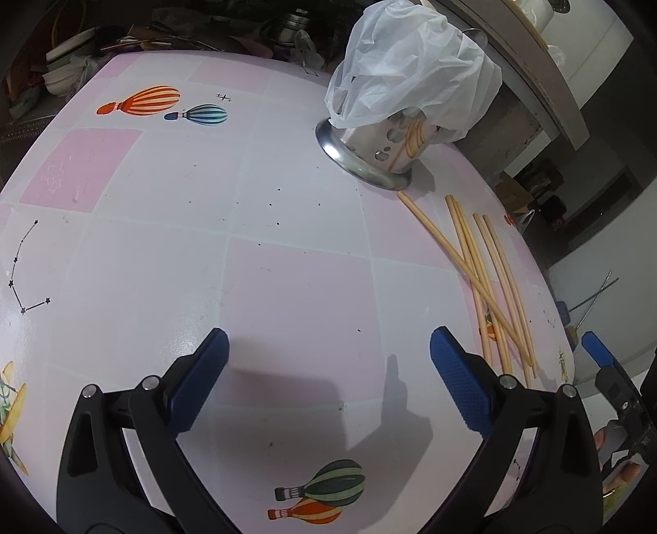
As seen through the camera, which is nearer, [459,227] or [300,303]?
[300,303]

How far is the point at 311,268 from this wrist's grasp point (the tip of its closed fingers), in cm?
4.2

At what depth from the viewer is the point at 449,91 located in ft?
0.437

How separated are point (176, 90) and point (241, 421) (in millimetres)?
301

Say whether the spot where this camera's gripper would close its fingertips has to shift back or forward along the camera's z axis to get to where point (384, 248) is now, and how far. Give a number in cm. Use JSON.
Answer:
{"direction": "forward", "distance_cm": 6.3}

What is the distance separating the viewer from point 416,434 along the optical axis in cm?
12.6

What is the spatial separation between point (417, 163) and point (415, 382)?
267mm

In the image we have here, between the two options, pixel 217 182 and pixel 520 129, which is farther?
pixel 520 129

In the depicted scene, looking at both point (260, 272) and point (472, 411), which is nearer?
point (472, 411)

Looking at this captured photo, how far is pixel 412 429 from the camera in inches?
5.00

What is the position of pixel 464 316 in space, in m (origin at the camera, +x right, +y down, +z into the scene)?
(0.118, 0.049, 0.196)

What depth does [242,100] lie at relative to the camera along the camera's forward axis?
0.720ft

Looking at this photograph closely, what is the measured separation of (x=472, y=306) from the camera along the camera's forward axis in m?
0.209

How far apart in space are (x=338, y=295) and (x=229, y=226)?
8.1cm

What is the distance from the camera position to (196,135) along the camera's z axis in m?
0.171

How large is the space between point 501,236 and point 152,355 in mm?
425

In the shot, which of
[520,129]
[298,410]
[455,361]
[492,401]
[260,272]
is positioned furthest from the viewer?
[520,129]

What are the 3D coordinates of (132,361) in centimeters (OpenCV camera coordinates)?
(-9.5, 4.8, 8.6)

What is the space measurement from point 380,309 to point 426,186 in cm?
18.7

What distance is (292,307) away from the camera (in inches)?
5.48

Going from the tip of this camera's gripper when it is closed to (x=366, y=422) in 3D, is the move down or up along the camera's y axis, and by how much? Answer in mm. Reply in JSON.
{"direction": "down", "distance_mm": 56}

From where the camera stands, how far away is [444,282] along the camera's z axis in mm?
206

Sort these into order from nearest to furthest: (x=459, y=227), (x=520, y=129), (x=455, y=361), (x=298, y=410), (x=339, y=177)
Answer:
(x=455, y=361) < (x=298, y=410) < (x=339, y=177) < (x=459, y=227) < (x=520, y=129)

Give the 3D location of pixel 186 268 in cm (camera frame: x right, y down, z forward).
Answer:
(-7.9, 0.4, 12.3)

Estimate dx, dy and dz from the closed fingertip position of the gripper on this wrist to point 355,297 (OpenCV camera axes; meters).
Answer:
(0.017, -0.012, 0.030)

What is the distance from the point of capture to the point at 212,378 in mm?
86

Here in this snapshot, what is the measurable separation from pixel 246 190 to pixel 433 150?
321mm
